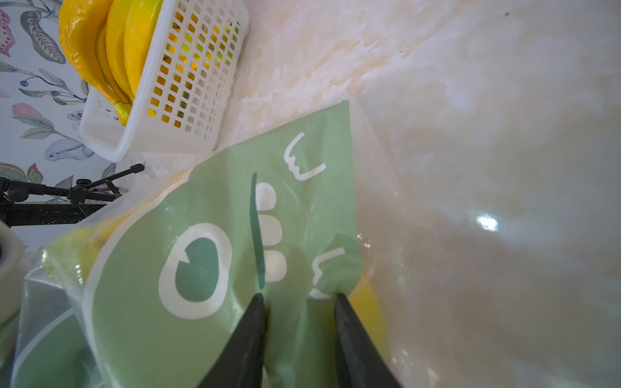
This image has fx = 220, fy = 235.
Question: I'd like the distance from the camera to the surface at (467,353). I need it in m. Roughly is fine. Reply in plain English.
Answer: The estimated depth of the surface at (467,353) from the camera is 0.11m.

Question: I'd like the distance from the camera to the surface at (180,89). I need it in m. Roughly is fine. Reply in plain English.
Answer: The estimated depth of the surface at (180,89) from the camera is 0.23m.

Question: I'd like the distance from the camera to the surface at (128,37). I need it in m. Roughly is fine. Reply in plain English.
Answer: The estimated depth of the surface at (128,37) from the camera is 0.23m.

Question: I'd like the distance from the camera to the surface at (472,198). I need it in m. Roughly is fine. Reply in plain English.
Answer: The estimated depth of the surface at (472,198) from the camera is 0.12m.

